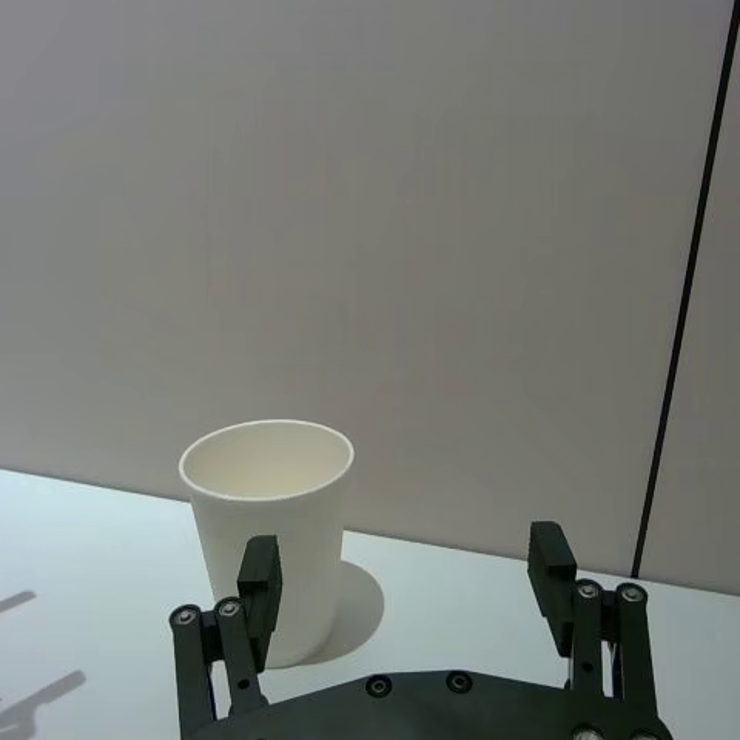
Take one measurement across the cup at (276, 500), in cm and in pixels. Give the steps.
Actual size ≈ 13.3 cm
Endpoints: (255, 421), (317, 647)
Apparent size = √((317 − 255)² + (647 − 421)²) = 234 px
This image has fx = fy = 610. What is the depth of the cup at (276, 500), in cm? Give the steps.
Depth = focal length × actual size ÷ apparent size = 610 × 13.3 ÷ 234 = 34.7 cm
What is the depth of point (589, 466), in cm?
38.3
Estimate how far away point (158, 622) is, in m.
0.359
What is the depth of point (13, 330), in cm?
47.0
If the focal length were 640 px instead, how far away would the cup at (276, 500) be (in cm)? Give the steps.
Depth = focal length × actual size ÷ apparent size = 640 × 13.3 ÷ 234 = 36.4 cm
